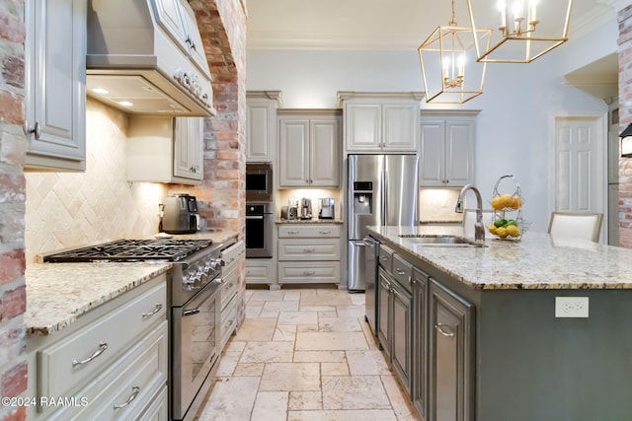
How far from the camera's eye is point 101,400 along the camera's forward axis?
3.73 feet

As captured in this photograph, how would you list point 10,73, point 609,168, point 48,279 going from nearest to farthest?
point 10,73 < point 48,279 < point 609,168

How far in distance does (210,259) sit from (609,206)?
6096 millimetres

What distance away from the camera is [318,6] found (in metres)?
4.47

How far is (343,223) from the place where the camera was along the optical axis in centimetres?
482

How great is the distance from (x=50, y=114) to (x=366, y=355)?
8.21 ft

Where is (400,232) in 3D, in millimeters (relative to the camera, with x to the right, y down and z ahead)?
(700, 180, 2982)

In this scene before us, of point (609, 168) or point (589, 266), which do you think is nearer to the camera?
point (589, 266)

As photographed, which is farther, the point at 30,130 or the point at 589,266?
the point at 589,266

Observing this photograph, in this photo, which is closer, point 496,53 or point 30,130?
point 30,130

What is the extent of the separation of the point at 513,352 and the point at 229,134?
108 inches

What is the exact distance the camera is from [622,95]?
3684mm

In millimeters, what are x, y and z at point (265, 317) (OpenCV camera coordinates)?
(-521, 1102, 3686)

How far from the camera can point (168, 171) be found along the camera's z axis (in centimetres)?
257

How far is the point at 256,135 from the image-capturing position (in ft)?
15.6

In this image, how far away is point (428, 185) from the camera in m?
5.08

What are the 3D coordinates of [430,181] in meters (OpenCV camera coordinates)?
(1.61, -0.40, 5.08)

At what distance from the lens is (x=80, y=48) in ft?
4.54

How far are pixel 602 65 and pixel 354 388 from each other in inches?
214

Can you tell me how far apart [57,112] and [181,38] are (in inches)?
35.4

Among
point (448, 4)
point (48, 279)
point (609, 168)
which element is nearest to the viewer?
point (48, 279)

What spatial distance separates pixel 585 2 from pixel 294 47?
375cm

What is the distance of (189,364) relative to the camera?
1.83 metres
